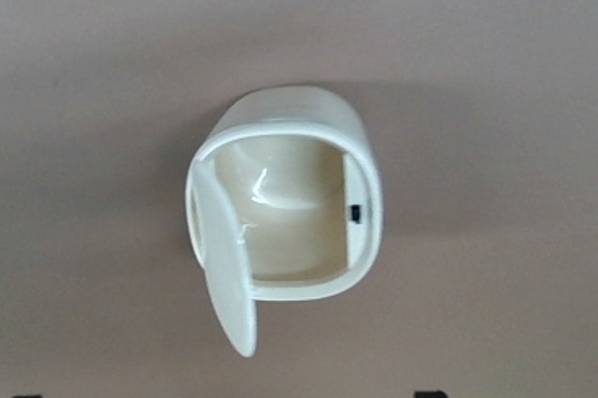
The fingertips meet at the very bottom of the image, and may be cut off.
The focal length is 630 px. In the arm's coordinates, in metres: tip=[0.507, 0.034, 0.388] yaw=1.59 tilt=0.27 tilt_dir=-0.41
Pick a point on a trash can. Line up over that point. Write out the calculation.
Trash can: at (291, 195)
Going straight down, the gripper lands at: (319, 61)
Offset right in the image ≈ -0.023 m
Offset up in the image ≈ -0.122 m
Image right, in the arm's axes = (cos(yaw), sin(yaw)) = (cos(1.59), sin(1.59)) = (-0.019, 1.000)
Image up, in the arm's axes = (-sin(yaw), cos(yaw)) = (-1.000, -0.019)
Move = offset right · image right + offset up · image up = -0.023 · (-0.019, 1.000) + (-0.122) · (-1.000, -0.019) = (0.122, -0.021) m
Goal = tip + move = (0.507, 0.034) + (0.122, -0.021) = (0.629, 0.013) m
Length of the move = √(0.122² + (-0.021)²) = 0.124 m
Lined up to begin with (within 0.02 m)? 0.124 ≥ 0.02, so no
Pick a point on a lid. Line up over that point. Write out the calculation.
Lid: at (225, 262)
Going straight down, the gripper lands at: (319, 61)
Offset right in the image ≈ -0.054 m
Offset up in the image ≈ -0.105 m
Image right, in the arm's axes = (cos(yaw), sin(yaw)) = (cos(1.59), sin(1.59)) = (-0.019, 1.000)
Image up, in the arm's axes = (-sin(yaw), cos(yaw)) = (-1.000, -0.019)
Move = offset right · image right + offset up · image up = -0.054 · (-0.019, 1.000) + (-0.105) · (-1.000, -0.019) = (0.106, -0.052) m
Goal = tip + move = (0.507, 0.034) + (0.106, -0.052) = (0.613, -0.018) m
Length of the move = √(0.106² + (-0.052)²) = 0.118 m
Lined up to begin with (within 0.02 m)? 0.118 ≥ 0.02, so no
